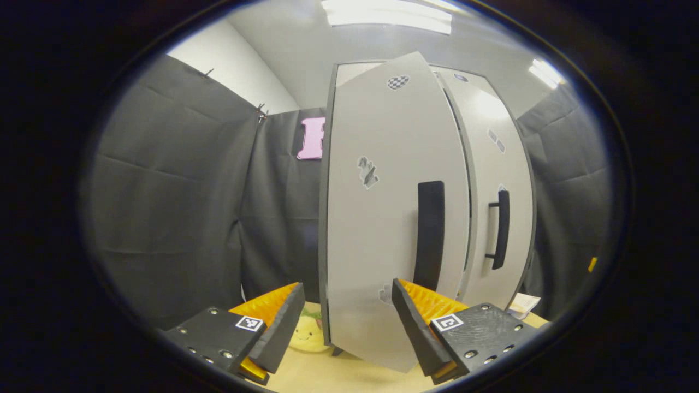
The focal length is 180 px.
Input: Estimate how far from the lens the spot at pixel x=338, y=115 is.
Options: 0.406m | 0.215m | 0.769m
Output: 0.406m
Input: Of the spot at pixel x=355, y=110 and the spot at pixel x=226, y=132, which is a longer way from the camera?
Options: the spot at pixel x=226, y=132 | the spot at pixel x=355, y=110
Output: the spot at pixel x=226, y=132
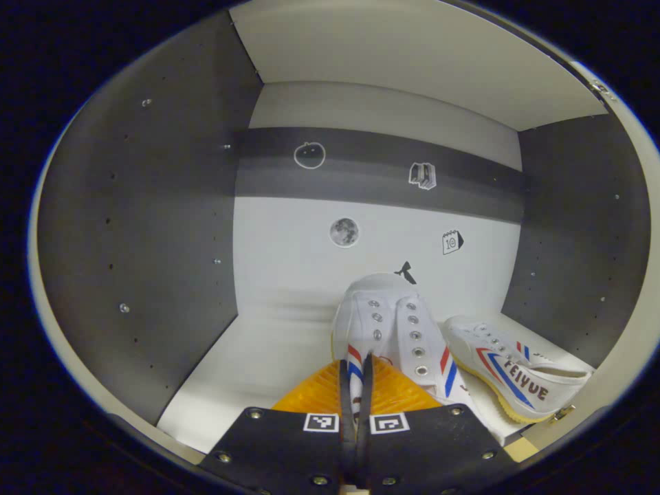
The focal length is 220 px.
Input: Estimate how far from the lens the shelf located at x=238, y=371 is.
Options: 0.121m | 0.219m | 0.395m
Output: 0.219m
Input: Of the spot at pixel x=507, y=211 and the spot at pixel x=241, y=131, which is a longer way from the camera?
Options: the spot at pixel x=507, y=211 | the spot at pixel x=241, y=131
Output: the spot at pixel x=507, y=211
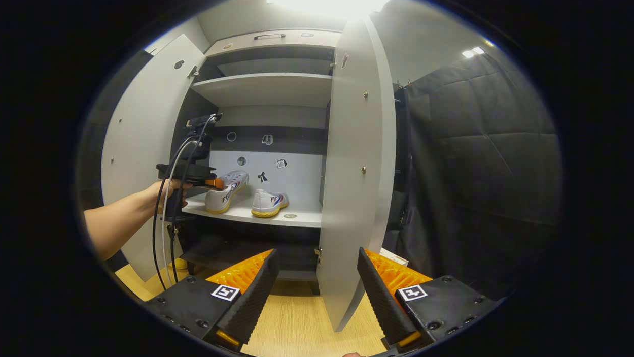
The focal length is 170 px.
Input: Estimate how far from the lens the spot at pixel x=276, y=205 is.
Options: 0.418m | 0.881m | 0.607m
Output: 0.418m
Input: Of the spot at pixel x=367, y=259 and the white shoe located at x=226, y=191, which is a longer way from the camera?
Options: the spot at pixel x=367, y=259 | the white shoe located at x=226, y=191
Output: the white shoe located at x=226, y=191
